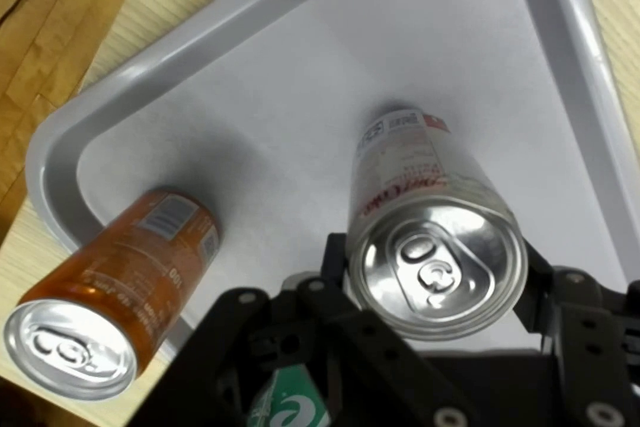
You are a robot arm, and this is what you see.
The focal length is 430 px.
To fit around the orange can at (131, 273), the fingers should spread 2.1 inches.
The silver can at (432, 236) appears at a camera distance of 5.3 inches.
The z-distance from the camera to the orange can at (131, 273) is 7.3 inches.
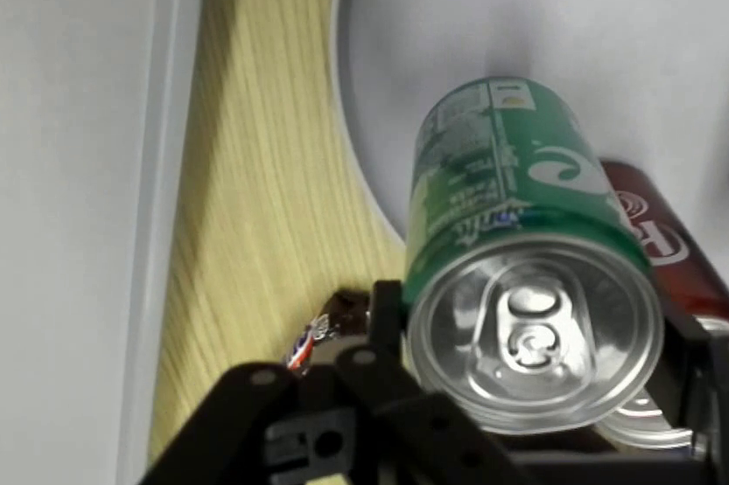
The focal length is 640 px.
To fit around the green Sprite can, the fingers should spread 2.0 inches.
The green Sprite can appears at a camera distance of 6.2 inches.
